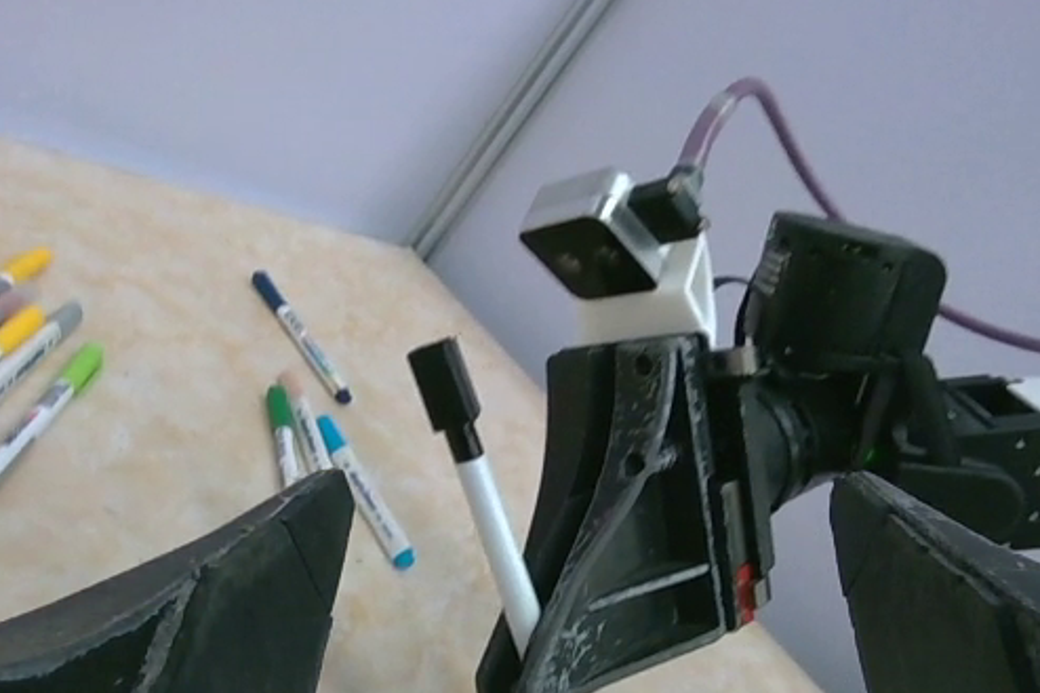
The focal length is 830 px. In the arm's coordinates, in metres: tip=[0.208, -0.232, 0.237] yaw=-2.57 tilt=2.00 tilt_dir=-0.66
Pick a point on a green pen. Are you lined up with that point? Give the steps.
Green pen: pixel (83, 365)
Going straight down, the gripper lands: below the picture
Gap right in the picture ≈ -0.180 m
Gap up in the picture ≈ 0.265 m
Picture right, in the arm's axes = (cos(yaw), sin(yaw)) = (cos(-2.57), sin(-2.57)) = (-0.841, -0.541)
Picture up, in the arm's axes = (-sin(yaw), cos(yaw)) = (0.541, -0.841)
Move = gap right · picture right + gap up · picture up = -0.180 · (-0.841, -0.541) + 0.265 · (0.541, -0.841) = (0.295, -0.125) m
New position = tip + move = (0.208, -0.232) + (0.295, -0.125) = (0.503, -0.357) m
Distance to move = √(0.295² + (-0.125)²) = 0.320 m
Lined up (within 0.02 m)? 0.320 ≥ 0.02, so no
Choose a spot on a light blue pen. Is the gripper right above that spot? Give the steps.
Light blue pen: pixel (388, 531)
Going straight down, the gripper lands: below the picture
Gap right in the picture ≈ 0.001 m
Gap up in the picture ≈ 0.298 m
Picture right, in the arm's axes = (cos(yaw), sin(yaw)) = (cos(-2.57), sin(-2.57)) = (-0.841, -0.541)
Picture up, in the arm's axes = (-sin(yaw), cos(yaw)) = (0.541, -0.841)
Move = gap right · picture right + gap up · picture up = 0.001 · (-0.841, -0.541) + 0.298 · (0.541, -0.841) = (0.160, -0.251) m
New position = tip + move = (0.208, -0.232) + (0.160, -0.251) = (0.368, -0.483) m
Distance to move = √(0.160² + (-0.251)²) = 0.298 m
Lined up (within 0.02 m)? 0.298 ≥ 0.02, so no
